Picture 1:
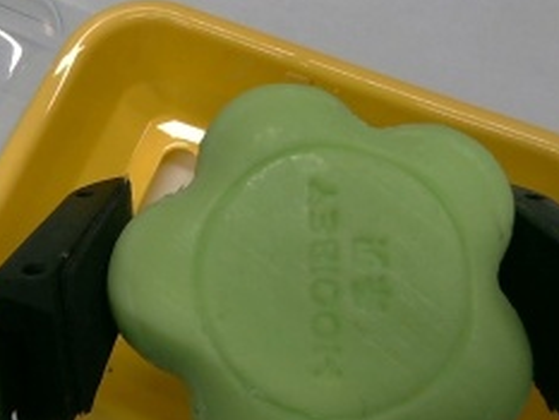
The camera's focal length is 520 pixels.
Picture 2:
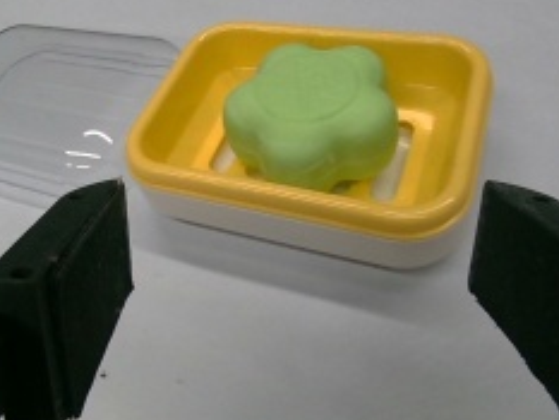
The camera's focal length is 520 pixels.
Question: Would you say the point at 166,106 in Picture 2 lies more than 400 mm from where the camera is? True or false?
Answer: false

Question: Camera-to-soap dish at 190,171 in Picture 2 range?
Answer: 189 mm

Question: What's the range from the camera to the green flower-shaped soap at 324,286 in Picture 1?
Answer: 66 mm

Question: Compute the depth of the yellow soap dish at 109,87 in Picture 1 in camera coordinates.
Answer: 126 mm

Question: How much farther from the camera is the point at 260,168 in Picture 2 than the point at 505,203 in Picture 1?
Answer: 128 mm

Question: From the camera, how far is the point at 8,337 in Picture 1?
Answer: 66 mm

